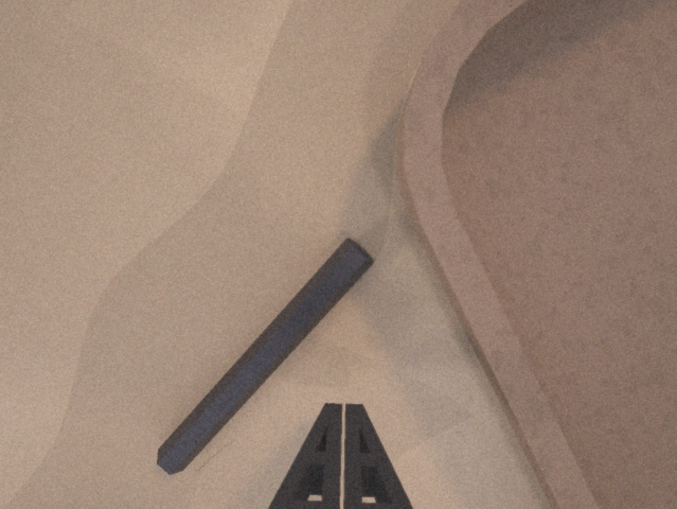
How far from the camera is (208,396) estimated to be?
113 mm

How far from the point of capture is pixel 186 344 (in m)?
0.117

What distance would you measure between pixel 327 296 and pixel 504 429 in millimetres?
63

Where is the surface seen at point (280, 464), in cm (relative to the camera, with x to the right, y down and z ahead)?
(-1.7, 6.2, 11.9)

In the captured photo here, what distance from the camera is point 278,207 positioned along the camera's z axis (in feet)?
0.360

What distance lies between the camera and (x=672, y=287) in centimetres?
10.2

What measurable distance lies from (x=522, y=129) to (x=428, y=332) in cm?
5.7

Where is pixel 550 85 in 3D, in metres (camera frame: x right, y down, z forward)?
(0.051, -0.041, 0.098)

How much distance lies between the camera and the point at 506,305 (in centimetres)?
10.6

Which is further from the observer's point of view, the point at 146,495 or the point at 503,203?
the point at 146,495

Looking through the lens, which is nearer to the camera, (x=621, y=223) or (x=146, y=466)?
(x=621, y=223)

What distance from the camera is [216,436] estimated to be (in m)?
0.120

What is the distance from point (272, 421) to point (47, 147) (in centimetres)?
10.0

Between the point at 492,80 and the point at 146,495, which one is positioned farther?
the point at 146,495

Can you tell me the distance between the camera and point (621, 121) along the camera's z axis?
0.322ft

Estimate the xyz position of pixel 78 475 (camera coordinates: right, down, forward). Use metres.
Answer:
(-0.080, 0.068, 0.125)

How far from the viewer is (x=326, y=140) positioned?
0.107 metres

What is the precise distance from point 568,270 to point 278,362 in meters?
0.079

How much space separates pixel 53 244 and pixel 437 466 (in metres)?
0.127

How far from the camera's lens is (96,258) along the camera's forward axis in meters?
0.115
